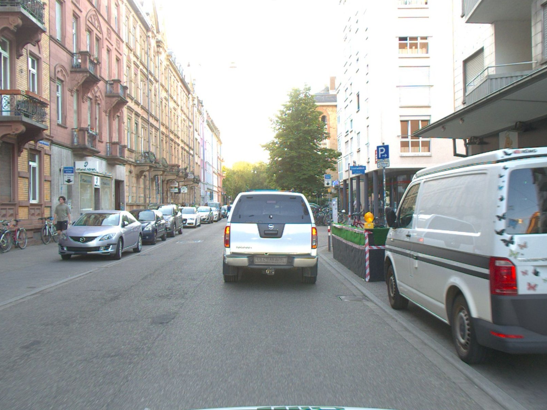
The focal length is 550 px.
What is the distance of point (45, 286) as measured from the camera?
36.2ft

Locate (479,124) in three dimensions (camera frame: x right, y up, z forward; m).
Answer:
(6.03, 2.24, 16.13)

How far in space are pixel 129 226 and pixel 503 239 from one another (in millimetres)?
14973

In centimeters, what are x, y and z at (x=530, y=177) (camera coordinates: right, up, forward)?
(224, 23, 483)

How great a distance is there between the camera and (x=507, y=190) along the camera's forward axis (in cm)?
477

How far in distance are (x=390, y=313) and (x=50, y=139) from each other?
64.8 feet

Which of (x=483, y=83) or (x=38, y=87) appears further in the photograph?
(x=38, y=87)

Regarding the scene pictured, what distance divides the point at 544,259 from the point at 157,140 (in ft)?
156

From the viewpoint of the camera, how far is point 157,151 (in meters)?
49.9

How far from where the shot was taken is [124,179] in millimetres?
36768

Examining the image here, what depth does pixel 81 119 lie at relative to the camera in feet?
92.8

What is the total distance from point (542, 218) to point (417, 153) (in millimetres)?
27961

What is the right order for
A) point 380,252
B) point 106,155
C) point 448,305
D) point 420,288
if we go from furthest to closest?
point 106,155 > point 380,252 > point 420,288 > point 448,305

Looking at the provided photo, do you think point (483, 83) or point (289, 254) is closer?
point (289, 254)

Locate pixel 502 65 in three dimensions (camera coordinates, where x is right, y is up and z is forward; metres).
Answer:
(5.72, 3.33, 13.79)

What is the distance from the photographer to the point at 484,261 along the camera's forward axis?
5128mm

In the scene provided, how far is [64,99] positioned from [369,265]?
1982cm

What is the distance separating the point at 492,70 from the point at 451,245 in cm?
1211

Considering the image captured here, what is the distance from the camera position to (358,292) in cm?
1002

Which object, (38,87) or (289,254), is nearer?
(289,254)

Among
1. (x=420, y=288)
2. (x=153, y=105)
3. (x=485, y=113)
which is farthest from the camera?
(x=153, y=105)

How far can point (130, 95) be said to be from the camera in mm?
39028

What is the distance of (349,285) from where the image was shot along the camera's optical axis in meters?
10.8
